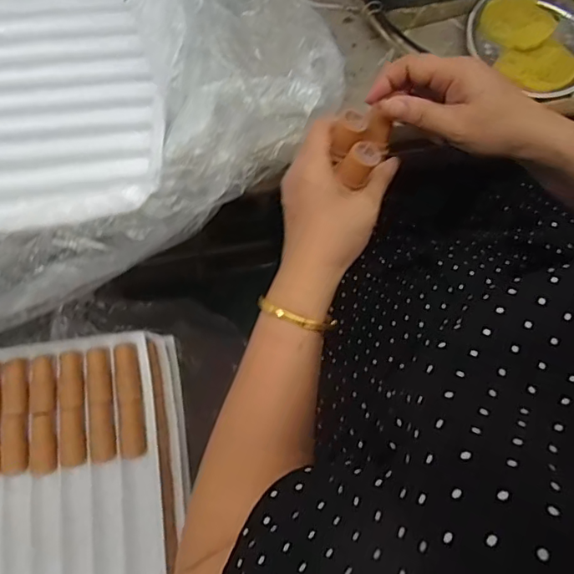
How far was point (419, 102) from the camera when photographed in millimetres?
363

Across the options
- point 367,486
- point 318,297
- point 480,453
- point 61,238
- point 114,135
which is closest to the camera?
point 480,453

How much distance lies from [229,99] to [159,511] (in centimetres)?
42.4

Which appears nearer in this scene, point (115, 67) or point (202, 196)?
point (202, 196)

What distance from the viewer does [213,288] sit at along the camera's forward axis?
1.051 metres

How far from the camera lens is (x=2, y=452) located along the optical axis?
581 millimetres

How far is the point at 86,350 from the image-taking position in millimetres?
604

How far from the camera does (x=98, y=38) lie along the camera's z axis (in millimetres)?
512

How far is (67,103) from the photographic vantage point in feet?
1.632

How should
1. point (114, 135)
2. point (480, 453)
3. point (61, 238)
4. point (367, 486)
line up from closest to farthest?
1. point (480, 453)
2. point (367, 486)
3. point (61, 238)
4. point (114, 135)

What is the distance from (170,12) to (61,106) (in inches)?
5.51

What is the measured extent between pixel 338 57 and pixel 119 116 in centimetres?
21.3

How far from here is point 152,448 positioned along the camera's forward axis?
0.594 metres

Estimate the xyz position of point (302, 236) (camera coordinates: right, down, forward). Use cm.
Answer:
(1.0, -3.6, 36.9)

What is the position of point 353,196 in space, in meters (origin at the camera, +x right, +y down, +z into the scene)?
(0.047, -0.064, 0.369)

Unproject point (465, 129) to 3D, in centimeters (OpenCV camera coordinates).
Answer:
(12.3, -10.9, 35.9)

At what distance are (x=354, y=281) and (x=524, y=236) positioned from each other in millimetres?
166

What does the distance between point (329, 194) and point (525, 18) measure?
1.081 ft

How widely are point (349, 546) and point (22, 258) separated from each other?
337 millimetres

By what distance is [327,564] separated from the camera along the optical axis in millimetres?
200

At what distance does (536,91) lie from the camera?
1.616ft

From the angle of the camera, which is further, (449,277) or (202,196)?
(202,196)
